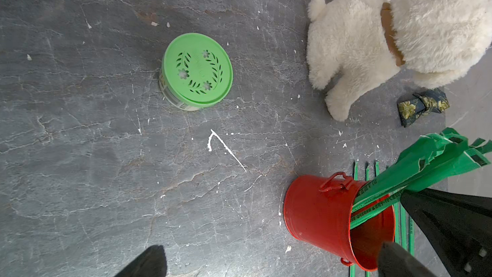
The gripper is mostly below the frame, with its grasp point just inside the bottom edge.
Prompt: So is the green-lidded jar at x=198, y=71 left of the fingers, or right of them?
Response: Left, as far as I can tell.

Prompt: How far ahead of the fingertips is the green-lidded jar at x=198, y=71, measured along the gripper's pointing direction? Give it in m.
Response: About 0.158 m.

Prompt: Using the camera on the wrist, should the hand be nudged up or down to point right at the green-lidded jar at x=198, y=71?
Response: Move the hand up.

